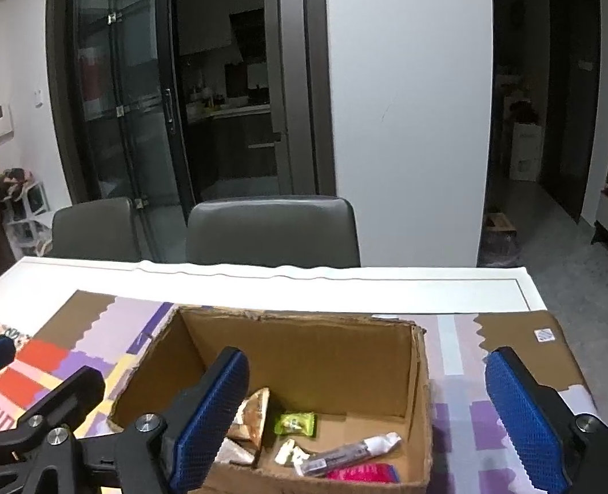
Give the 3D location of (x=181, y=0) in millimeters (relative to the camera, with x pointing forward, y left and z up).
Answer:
(2891, 1422, 2544)

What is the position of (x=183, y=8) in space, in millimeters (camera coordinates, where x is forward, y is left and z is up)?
(2927, 1380, 2440)

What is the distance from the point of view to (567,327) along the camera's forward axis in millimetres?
1246

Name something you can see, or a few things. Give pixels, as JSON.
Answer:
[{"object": "pink packet", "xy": [362, 474]}]

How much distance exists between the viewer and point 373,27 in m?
1.03

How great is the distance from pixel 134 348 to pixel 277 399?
285 millimetres

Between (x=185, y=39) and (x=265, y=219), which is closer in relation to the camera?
(x=265, y=219)

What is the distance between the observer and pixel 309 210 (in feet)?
2.21

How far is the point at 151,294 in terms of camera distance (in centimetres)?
64.0

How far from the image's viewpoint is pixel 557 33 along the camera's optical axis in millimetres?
2032

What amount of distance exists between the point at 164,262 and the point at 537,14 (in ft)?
12.26

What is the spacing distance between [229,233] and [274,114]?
3.233 ft

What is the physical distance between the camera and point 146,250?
6.019 feet

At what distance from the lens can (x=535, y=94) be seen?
102.80 inches

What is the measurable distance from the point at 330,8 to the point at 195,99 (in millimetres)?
2872

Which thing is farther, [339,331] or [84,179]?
[84,179]

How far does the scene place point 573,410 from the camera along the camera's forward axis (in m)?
0.28

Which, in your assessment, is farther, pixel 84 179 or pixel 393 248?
pixel 84 179
